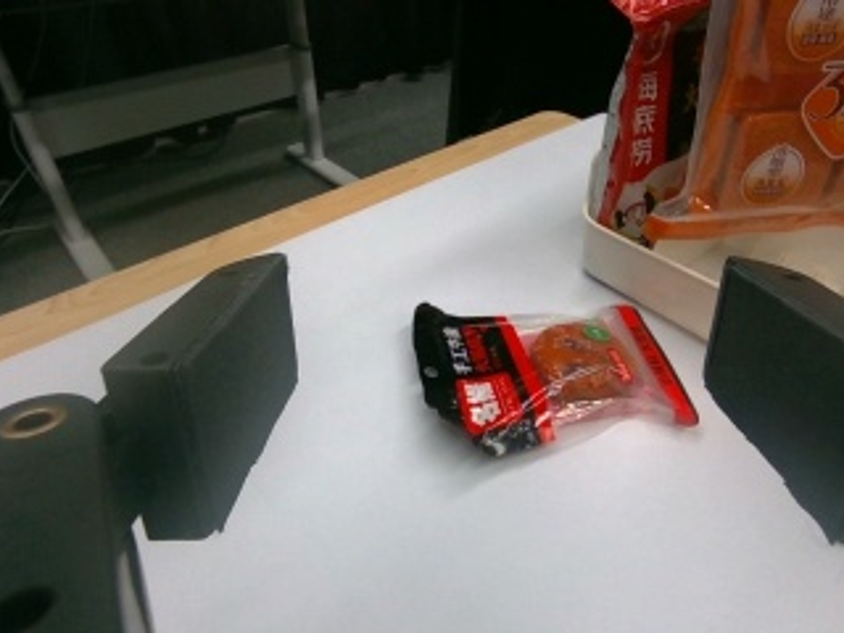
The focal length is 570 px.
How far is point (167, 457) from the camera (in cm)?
7.0
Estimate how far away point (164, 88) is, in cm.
156.3
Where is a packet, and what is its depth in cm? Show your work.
Location: (542, 378)
Endpoints: (420, 379), (676, 379)
Size in pixels = 676 - 420 = 256 px
Actual size ≈ 14.9 cm
Depth = focal length * actual size / size in pixels = 570 * 14.9 / 256 = 33.2 cm
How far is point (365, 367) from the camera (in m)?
0.350
